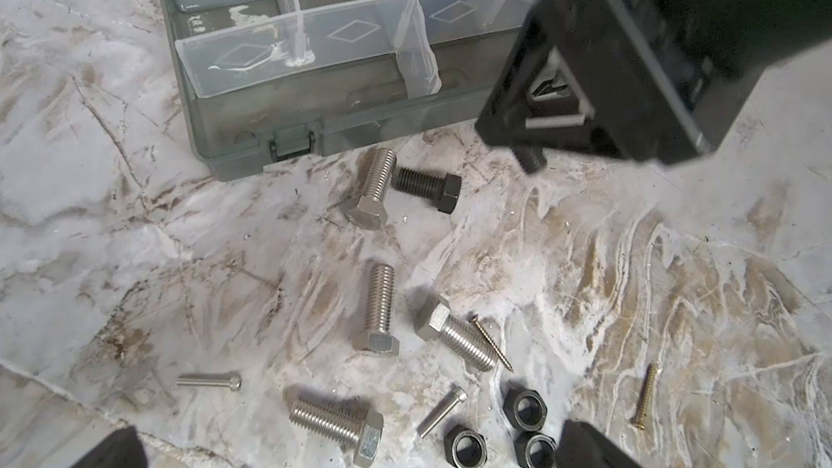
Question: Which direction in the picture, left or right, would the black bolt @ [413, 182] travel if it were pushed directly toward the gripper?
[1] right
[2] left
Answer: 2

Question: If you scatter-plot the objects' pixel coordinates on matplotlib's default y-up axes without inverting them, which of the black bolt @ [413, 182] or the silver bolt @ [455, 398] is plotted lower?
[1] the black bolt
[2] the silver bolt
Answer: 1

